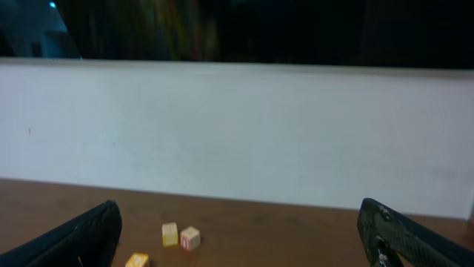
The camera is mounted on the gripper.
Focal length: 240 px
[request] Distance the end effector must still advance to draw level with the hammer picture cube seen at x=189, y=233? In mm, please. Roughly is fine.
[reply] 292 millimetres
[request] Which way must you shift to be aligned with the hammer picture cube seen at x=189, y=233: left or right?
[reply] Left
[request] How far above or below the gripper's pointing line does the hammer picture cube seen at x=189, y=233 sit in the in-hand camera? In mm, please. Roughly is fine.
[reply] 326 millimetres down
